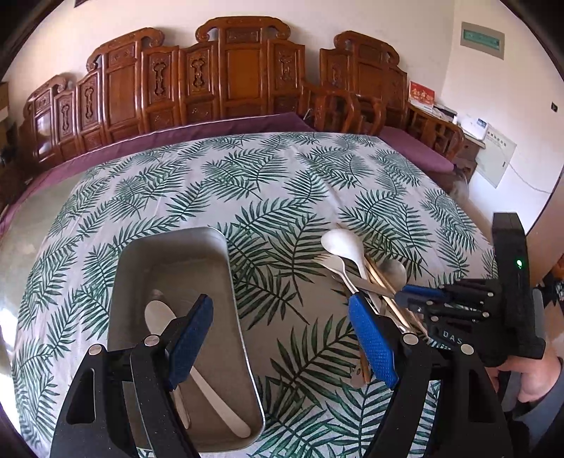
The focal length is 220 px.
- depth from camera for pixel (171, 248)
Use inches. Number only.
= 8.9
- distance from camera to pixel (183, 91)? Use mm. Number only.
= 872
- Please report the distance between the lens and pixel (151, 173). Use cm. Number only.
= 40.1
